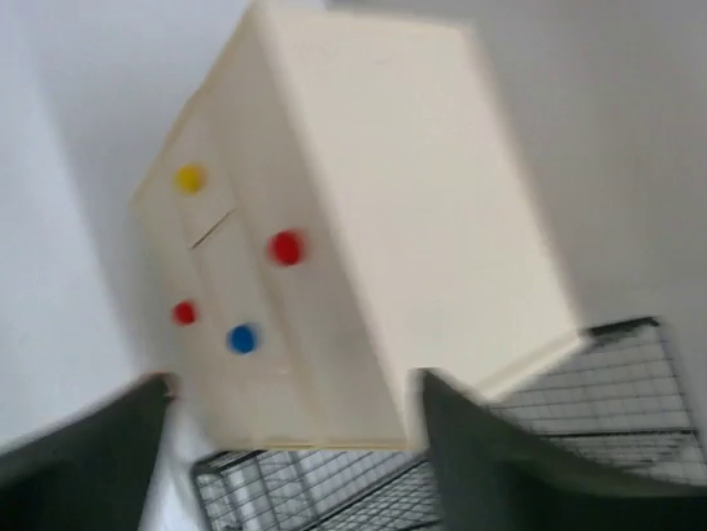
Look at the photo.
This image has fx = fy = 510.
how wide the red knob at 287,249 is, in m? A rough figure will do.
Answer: 0.02 metres
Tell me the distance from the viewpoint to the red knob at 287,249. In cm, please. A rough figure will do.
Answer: 27 centimetres
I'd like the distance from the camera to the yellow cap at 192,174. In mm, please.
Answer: 336 millimetres
